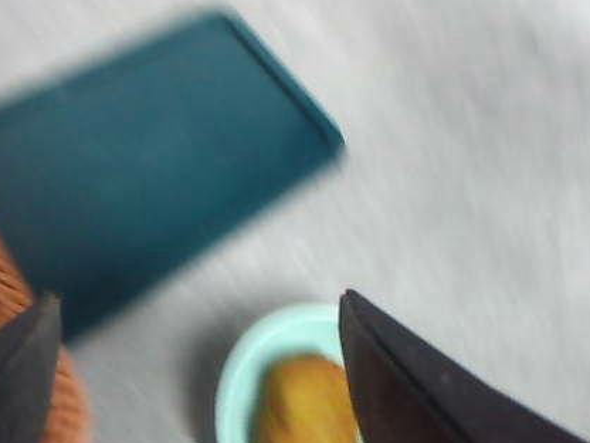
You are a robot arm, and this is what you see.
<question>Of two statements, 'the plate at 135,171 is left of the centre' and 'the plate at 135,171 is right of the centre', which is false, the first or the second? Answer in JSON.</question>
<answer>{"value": "the second"}</answer>
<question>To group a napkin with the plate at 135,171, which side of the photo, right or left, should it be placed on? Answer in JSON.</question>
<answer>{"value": "left"}</answer>
